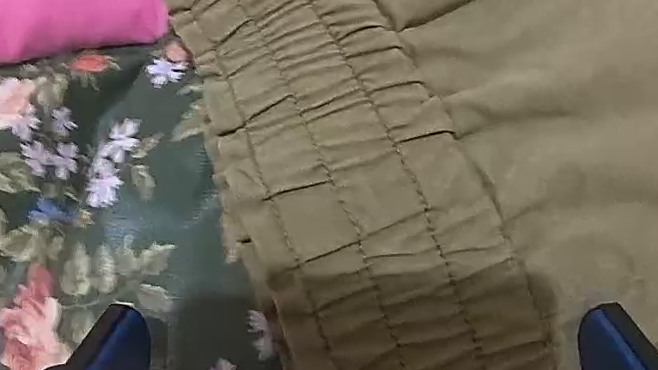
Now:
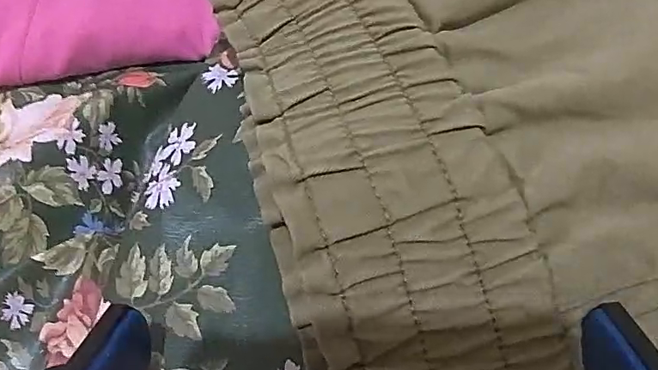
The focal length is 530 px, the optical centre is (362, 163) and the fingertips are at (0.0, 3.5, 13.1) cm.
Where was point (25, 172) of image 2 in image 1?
out of view
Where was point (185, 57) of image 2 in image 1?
[138, 40]
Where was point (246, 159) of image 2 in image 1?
[206, 169]
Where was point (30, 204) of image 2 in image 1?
out of view
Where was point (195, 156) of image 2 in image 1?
[136, 154]
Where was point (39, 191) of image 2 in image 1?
out of view
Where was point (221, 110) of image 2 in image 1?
[165, 108]
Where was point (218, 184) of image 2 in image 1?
[159, 183]
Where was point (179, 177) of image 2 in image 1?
[120, 175]
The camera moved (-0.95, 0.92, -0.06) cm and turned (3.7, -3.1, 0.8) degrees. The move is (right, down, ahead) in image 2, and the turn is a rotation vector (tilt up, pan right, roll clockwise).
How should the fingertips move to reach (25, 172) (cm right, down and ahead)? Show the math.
In image 1: out of view, so can't triangulate
Depth ~ 20.0 cm
Right of the camera ~ -14.9 cm
Down from the camera ~ 0.4 cm
From the fingertips = (right, down, depth) - fingertips = (-14.9, 0.4, 20.0) - (0.0, 3.5, 13.1) = (-14.9, -3.1, 6.9) cm
If I closed now, would that point be between the fingertips? no
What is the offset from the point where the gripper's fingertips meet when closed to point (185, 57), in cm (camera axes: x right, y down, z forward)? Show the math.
In image 1: (138, 40)
Lens distortion: too large to triangulate
Depth ~ 25.3 cm
Right of the camera ~ -8.9 cm
Down from the camera ~ -5.3 cm
From the fingertips = (right, down, depth) - fingertips = (-8.9, -5.3, 25.3) - (0.0, 3.5, 13.1) = (-8.9, -8.8, 12.2) cm
If I closed now, would that point be between the fingertips? no
